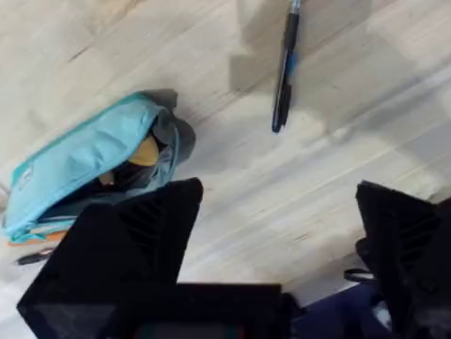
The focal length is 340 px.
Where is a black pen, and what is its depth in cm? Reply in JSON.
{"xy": [286, 66], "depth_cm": 36.7}
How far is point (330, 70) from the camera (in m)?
0.37
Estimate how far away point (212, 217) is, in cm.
45.8
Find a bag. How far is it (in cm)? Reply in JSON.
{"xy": [93, 160], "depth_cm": 33.2}
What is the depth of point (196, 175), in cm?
43.3
